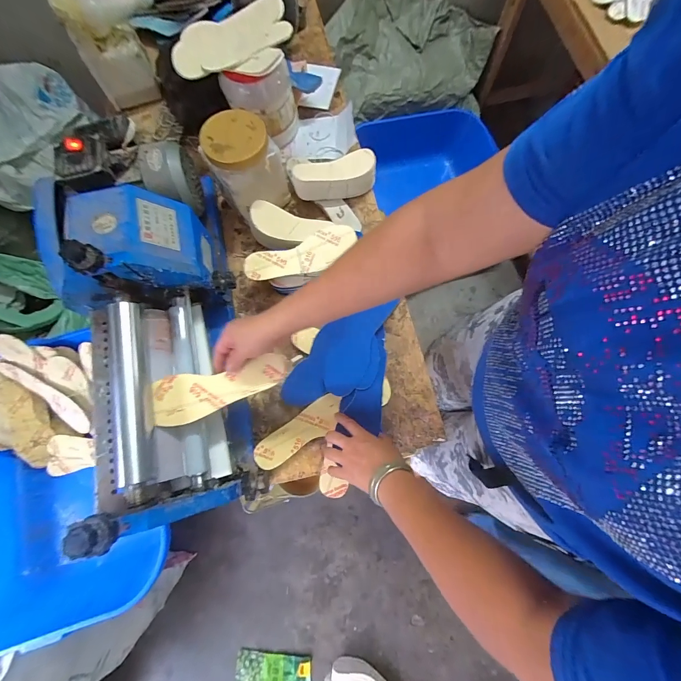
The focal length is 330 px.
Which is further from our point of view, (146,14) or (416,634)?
(416,634)

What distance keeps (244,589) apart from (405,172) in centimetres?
179.2

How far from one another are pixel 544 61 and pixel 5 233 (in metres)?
2.159

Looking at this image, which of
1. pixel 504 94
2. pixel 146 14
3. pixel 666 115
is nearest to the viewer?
pixel 666 115

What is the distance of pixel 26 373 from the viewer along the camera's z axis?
775mm

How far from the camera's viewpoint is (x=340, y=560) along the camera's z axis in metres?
1.220

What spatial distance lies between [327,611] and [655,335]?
1406 millimetres

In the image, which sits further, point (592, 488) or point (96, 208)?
point (96, 208)

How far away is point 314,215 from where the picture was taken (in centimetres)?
77.0

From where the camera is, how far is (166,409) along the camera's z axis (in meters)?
0.496

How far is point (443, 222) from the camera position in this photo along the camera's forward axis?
0.308m

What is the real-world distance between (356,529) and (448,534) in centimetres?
106.1

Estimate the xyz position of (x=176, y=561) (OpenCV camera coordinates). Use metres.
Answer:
(-0.580, 0.782, 1.172)

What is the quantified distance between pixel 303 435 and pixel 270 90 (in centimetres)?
70.6

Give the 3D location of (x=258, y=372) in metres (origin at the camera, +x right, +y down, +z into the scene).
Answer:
(-0.125, 0.048, 0.505)

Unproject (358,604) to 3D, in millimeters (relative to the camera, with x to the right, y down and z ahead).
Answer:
(63, 938, 1175)

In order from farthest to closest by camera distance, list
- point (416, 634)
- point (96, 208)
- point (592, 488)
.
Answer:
1. point (416, 634)
2. point (96, 208)
3. point (592, 488)

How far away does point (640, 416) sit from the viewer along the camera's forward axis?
0.580 feet

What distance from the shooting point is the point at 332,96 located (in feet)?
2.672

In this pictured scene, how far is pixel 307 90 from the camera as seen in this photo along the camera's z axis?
759mm

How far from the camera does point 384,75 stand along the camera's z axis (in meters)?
1.174

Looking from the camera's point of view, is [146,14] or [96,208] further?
[146,14]

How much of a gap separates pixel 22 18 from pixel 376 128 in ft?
3.959
